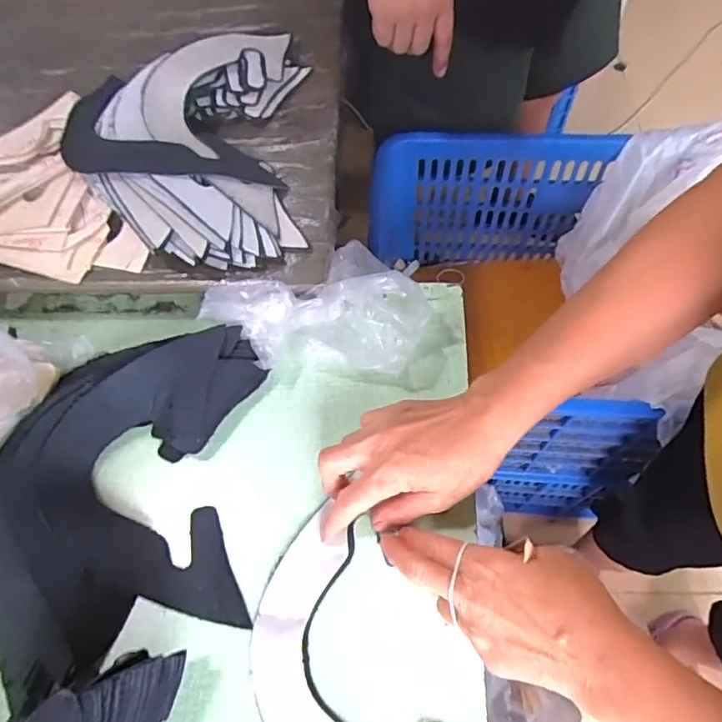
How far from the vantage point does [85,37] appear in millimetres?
634

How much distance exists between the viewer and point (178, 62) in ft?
1.646

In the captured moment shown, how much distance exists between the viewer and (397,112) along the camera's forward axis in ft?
2.529

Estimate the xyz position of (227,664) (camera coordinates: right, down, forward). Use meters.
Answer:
(-0.090, 0.204, 0.368)

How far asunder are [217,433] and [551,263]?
2.383ft

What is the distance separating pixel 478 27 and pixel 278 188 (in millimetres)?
395

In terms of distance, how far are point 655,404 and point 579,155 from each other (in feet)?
1.284

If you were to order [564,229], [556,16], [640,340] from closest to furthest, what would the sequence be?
[640,340]
[556,16]
[564,229]

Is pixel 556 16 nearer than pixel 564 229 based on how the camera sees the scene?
Yes

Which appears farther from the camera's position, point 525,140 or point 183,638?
point 525,140

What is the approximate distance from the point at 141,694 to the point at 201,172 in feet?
1.230

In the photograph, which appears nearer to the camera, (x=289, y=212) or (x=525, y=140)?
(x=289, y=212)

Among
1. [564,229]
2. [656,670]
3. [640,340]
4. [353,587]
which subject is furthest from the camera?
[564,229]

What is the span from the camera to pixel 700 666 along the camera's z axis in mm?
868

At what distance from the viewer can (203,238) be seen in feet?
1.413

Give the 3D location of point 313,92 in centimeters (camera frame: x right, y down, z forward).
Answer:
(-4.8, -27.1, 55.1)

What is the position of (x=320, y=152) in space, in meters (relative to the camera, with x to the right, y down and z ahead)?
(-0.038, -0.195, 0.509)

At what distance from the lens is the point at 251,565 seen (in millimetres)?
453

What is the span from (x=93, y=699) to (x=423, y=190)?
760 mm

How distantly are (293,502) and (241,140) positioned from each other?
34.0cm

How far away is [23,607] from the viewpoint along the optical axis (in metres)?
0.353

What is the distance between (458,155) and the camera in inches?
30.89

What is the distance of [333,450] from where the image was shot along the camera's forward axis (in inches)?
14.81
